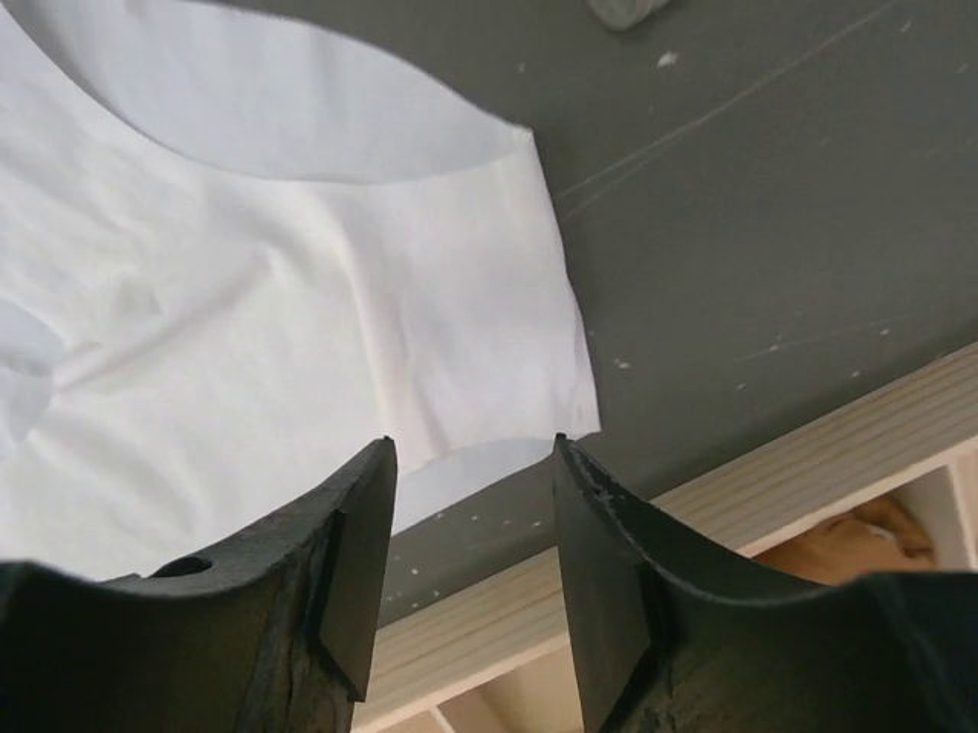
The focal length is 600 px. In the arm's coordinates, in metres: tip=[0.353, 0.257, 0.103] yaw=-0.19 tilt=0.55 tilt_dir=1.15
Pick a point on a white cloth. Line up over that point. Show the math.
White cloth: at (291, 258)
Where the gripper would land: (445, 346)
Gap right in the image ≈ -0.056 m
Gap up in the image ≈ 0.035 m
Image right, in the arm's axes = (cos(yaw), sin(yaw)) = (cos(-0.19), sin(-0.19)) = (0.982, -0.189)
Image up, in the arm's axes = (-sin(yaw), cos(yaw)) = (0.189, 0.982)
Move = gap right · image right + gap up · image up = -0.056 · (0.982, -0.189) + 0.035 · (0.189, 0.982) = (-0.048, 0.045) m
New position = tip + move = (0.353, 0.257) + (-0.048, 0.045) = (0.305, 0.302) m
Length of the move = √((-0.048)² + 0.045²) = 0.066 m
Lined up before moving (within 0.02 m)? 0.066 ≥ 0.02, so no
